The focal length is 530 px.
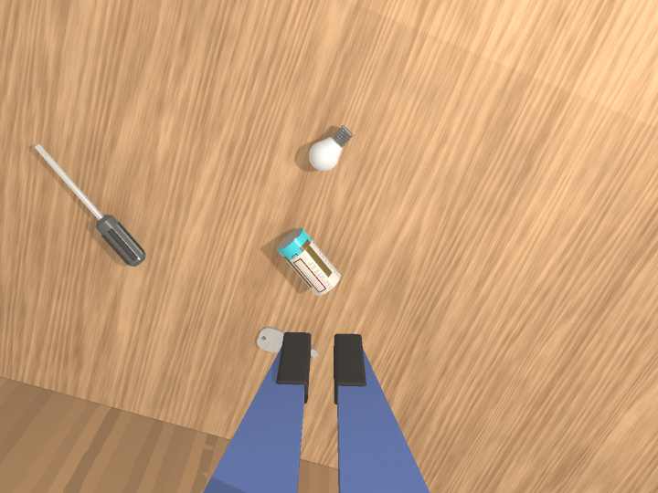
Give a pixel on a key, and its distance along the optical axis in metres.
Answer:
(274,340), 0.456 metres

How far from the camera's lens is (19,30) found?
1.191 feet

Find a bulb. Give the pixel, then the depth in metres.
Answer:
(329,150), 0.377 metres

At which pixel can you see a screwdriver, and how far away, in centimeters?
(105, 222), 40.0 centimeters

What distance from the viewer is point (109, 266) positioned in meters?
0.431

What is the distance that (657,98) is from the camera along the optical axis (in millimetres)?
385

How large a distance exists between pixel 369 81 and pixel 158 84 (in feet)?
0.497

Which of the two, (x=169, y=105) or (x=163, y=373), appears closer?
(x=169, y=105)

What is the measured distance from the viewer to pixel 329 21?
1.191 feet

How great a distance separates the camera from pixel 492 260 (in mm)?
433

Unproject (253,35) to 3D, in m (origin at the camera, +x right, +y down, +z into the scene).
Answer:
(-0.052, -0.147, 0.366)

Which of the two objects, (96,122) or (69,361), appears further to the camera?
(69,361)

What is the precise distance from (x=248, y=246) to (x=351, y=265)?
0.280ft

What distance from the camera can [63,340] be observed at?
0.457 meters

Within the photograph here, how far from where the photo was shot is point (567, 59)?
37.4 cm

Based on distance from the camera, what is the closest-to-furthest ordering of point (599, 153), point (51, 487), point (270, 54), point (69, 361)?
point (270, 54) → point (599, 153) → point (69, 361) → point (51, 487)

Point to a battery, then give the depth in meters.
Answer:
(309, 262), 0.404 meters

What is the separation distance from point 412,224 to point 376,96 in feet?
0.341

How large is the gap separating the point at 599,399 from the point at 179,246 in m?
0.401

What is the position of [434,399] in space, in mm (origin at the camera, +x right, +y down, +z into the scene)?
(97, 141, 485)

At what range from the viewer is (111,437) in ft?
2.358
